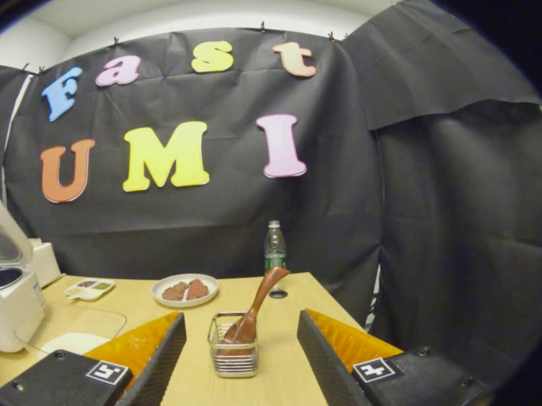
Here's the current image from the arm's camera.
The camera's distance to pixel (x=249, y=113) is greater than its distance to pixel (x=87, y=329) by 23 in.
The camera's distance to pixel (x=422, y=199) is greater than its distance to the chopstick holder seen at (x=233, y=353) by 19 in.
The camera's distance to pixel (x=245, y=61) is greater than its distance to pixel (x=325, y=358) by 32 in.
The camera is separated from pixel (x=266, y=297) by 23 in.
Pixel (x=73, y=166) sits 26 in from the camera.
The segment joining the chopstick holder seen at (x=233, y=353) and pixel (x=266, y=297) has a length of 13 in.
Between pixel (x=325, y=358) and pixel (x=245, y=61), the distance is 48 in.
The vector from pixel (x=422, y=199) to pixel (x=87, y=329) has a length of 45 in.
